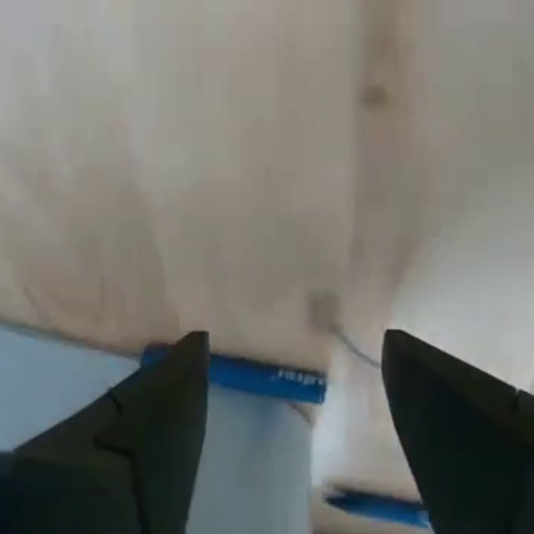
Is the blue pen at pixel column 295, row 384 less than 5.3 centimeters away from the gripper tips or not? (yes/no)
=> yes
